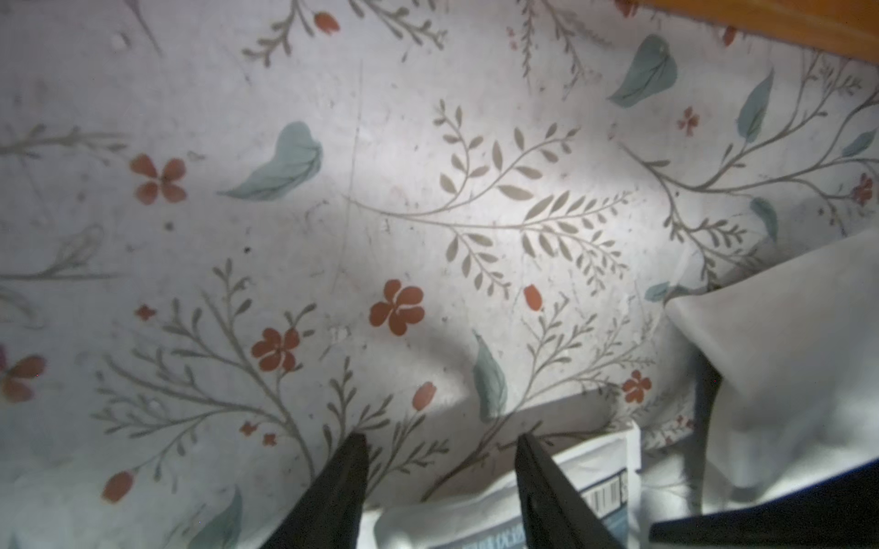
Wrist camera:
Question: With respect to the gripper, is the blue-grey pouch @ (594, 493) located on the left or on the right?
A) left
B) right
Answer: B)

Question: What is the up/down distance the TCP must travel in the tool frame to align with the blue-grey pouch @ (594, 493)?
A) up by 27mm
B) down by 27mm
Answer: B)

